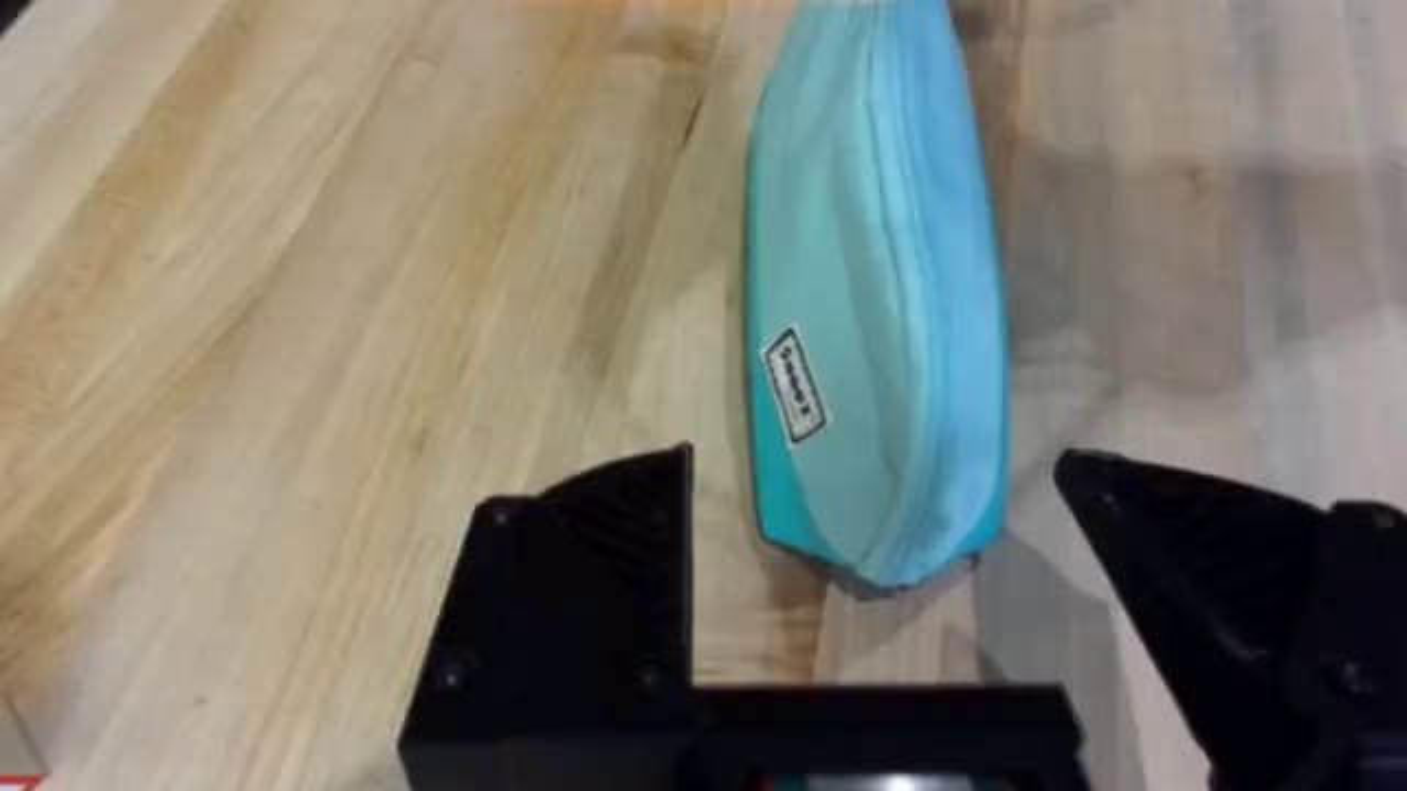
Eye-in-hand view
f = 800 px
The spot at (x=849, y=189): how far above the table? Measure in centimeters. 8.9
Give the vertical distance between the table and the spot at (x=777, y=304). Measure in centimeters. 5.1
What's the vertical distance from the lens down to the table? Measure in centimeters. 25.8
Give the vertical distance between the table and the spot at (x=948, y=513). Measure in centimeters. 5.9
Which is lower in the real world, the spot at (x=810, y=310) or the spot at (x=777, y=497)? spot at (x=777, y=497)
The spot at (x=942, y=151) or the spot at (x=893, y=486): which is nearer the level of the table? spot at (x=893, y=486)
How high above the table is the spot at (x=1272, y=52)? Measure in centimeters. 0.0
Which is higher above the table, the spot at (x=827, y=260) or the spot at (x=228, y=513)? spot at (x=827, y=260)
